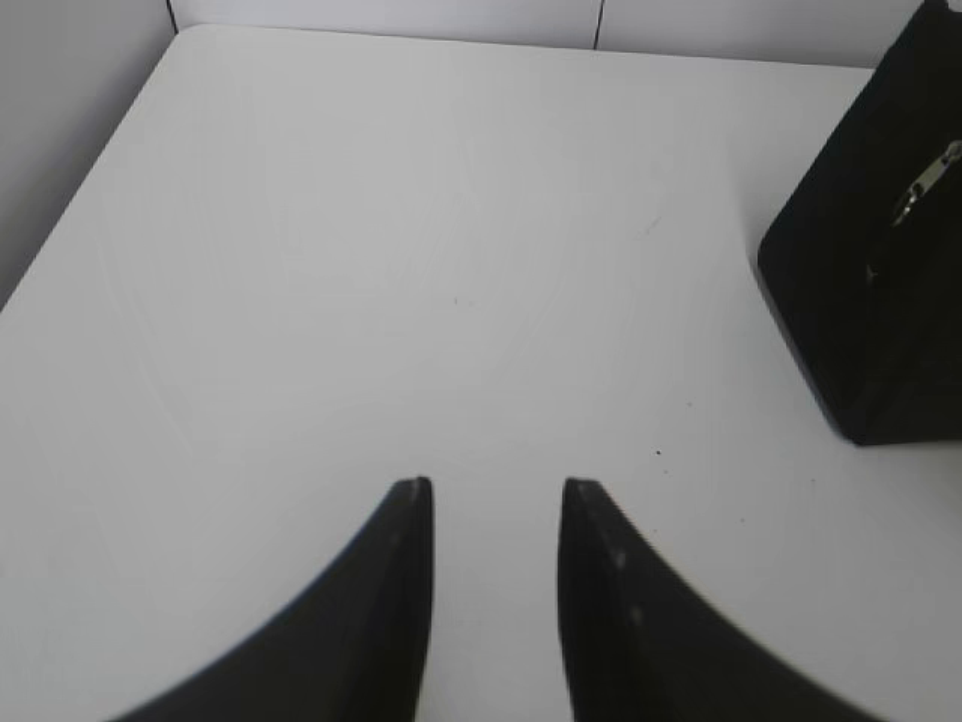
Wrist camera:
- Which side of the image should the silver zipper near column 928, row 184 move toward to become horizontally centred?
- Left.
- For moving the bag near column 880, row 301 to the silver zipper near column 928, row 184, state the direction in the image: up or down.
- Up.
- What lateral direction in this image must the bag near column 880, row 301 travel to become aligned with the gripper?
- Left.
